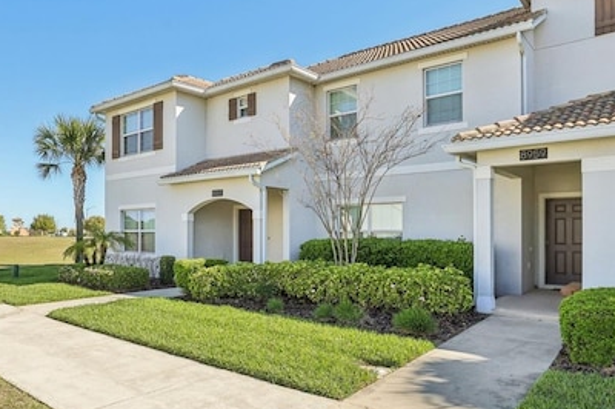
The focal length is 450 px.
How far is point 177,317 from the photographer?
30.6 feet

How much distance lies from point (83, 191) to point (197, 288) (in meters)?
11.1

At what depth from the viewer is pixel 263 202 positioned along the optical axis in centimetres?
1382

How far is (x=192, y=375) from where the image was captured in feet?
19.1

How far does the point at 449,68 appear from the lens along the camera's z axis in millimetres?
13557

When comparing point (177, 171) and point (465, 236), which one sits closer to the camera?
point (465, 236)

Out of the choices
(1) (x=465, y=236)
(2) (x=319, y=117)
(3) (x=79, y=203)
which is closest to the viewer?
(1) (x=465, y=236)

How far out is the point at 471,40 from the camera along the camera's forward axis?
502 inches

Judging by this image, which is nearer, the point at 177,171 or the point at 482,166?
the point at 482,166

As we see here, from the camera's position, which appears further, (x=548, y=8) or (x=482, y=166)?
(x=548, y=8)

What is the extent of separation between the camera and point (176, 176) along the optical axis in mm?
15911

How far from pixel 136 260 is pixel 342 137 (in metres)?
9.13

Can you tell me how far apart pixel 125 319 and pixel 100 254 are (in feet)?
32.0

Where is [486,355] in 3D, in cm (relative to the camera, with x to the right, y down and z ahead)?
(270, 231, 688)

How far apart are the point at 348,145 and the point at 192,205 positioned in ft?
19.4

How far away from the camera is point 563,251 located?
42.4 ft

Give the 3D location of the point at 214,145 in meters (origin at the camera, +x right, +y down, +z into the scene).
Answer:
(-3.63, -2.24, 17.41)

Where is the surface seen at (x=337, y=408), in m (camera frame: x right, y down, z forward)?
(0.32, 2.23, 4.80)

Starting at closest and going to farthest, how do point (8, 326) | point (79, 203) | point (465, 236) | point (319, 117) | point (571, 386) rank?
point (571, 386)
point (8, 326)
point (465, 236)
point (319, 117)
point (79, 203)

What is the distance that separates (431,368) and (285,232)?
869 cm

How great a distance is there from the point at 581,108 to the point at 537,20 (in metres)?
3.19

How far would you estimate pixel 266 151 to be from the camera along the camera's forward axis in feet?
52.0

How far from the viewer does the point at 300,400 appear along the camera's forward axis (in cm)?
501
